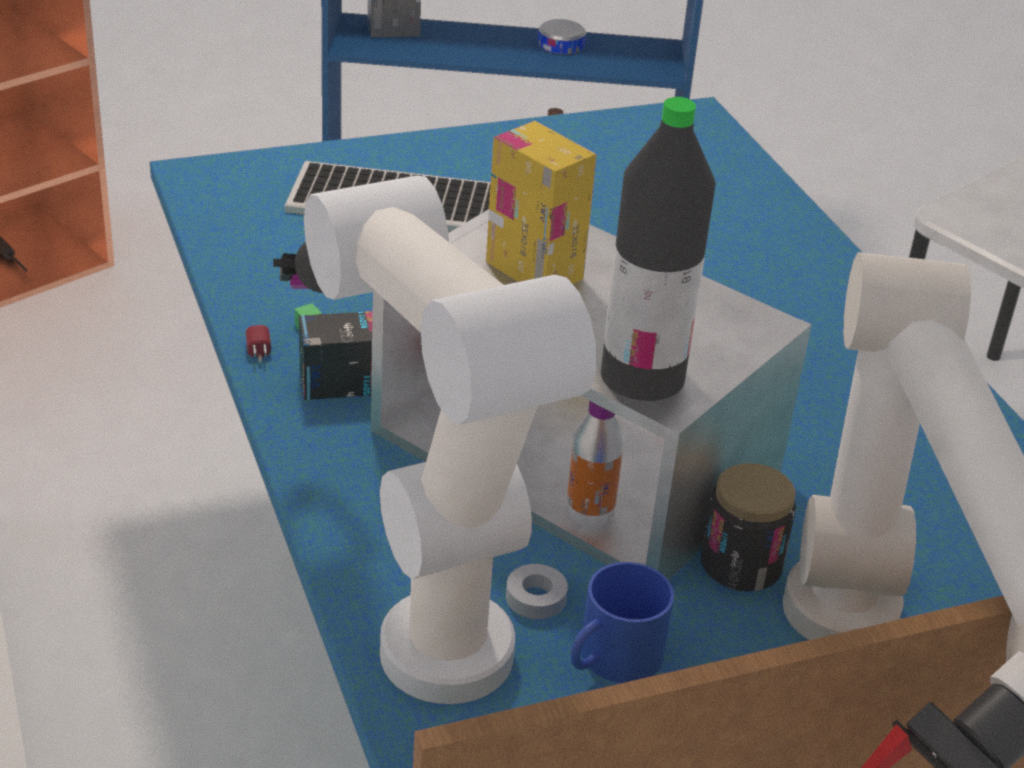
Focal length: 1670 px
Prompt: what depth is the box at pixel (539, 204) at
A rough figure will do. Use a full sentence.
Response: Looking through the camera, the box at pixel (539, 204) is about 177 centimeters away.

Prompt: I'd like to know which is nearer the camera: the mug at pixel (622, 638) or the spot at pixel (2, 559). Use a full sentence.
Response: Of the mug at pixel (622, 638) and the spot at pixel (2, 559), the camera is closer to the mug at pixel (622, 638).

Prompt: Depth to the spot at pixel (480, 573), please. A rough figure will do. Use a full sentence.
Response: From where the picture was taken, the spot at pixel (480, 573) is about 158 centimeters away.

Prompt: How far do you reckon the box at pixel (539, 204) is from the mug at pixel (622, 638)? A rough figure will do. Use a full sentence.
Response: The estimated distance from the mug at pixel (622, 638) to the box at pixel (539, 204) is 47 centimeters.

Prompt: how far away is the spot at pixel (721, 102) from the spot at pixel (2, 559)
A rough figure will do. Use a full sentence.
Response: A string stretched from the spot at pixel (2, 559) to the spot at pixel (721, 102) would measure 220 centimeters.

